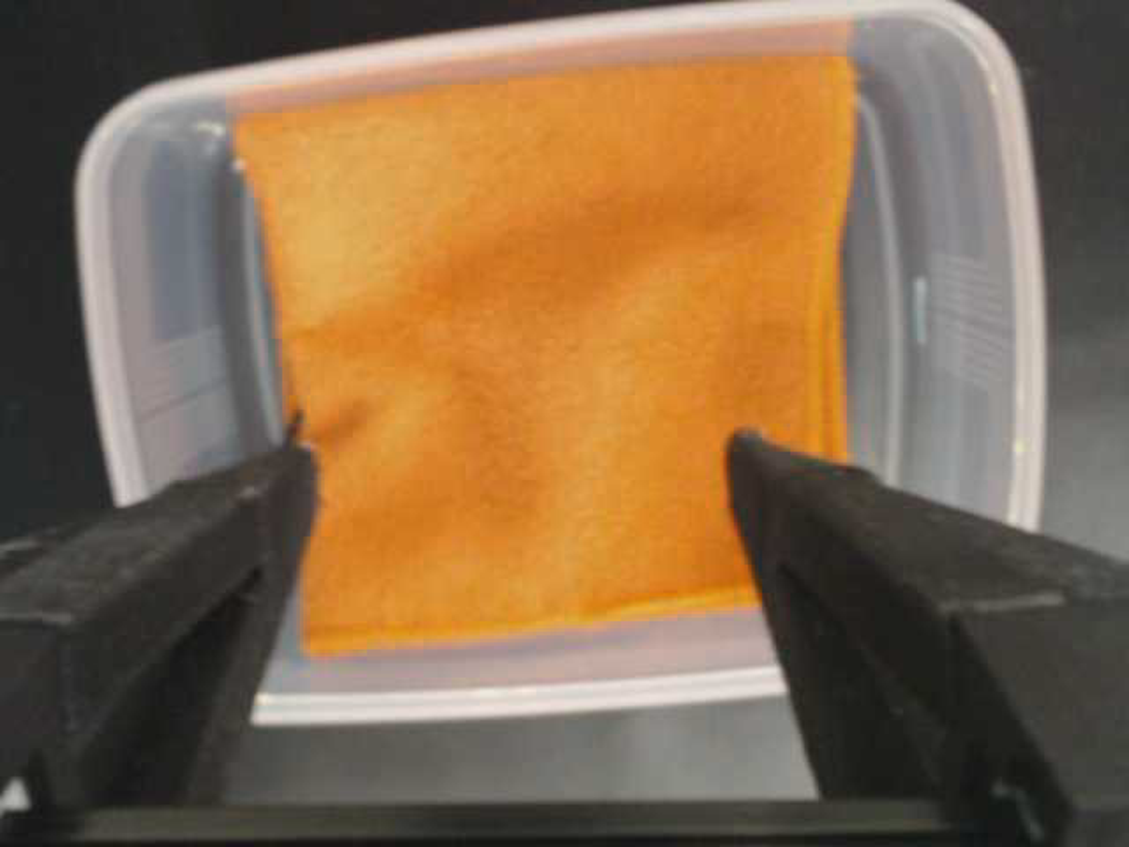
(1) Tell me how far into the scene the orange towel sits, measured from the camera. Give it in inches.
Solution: approx. 11.6in
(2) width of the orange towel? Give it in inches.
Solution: approx. 5.8in
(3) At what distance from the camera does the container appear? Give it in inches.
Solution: approx. 11.1in
